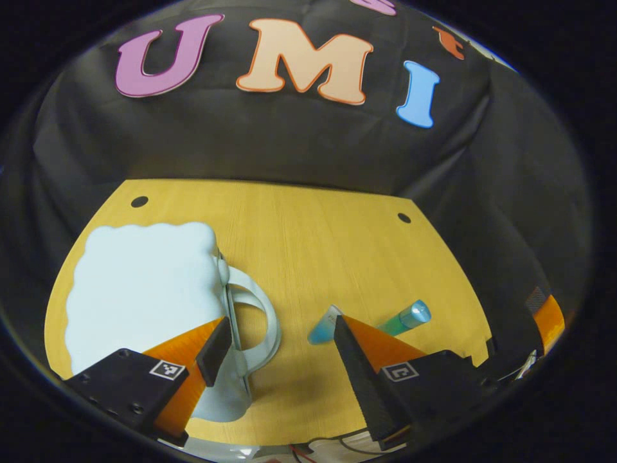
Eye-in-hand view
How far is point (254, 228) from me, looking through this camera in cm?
Approx. 45.2cm.
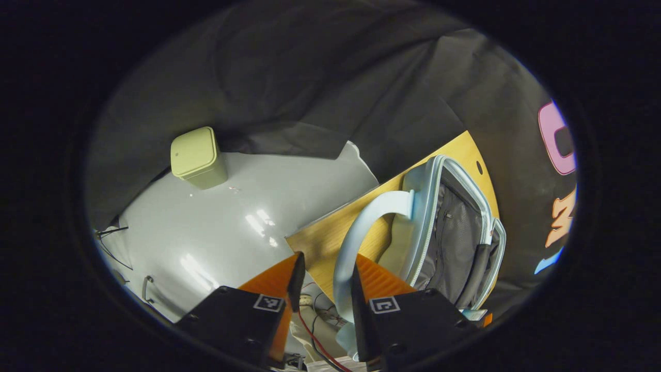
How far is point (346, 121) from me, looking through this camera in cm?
Approx. 75.2cm.
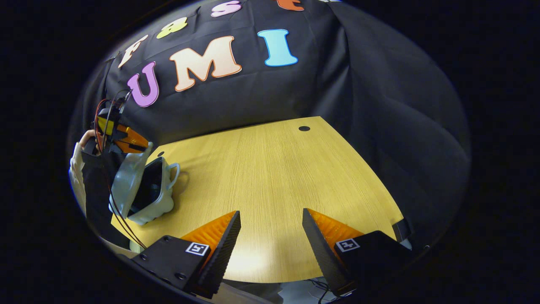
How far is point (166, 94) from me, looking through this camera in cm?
Approx. 53.0cm.
